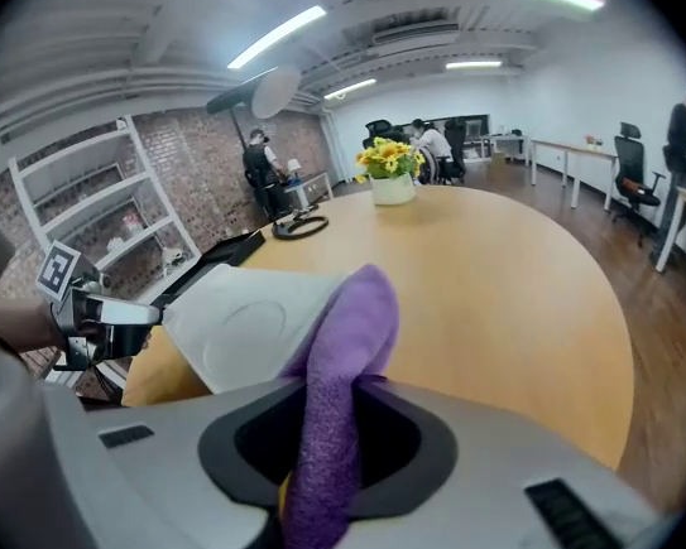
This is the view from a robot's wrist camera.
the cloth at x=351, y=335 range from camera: 10 centimeters.
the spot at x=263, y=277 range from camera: 20 centimeters.
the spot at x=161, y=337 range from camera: 30 centimeters.
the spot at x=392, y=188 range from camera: 50 centimeters.
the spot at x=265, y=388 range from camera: 8 centimeters.
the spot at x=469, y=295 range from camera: 21 centimeters.
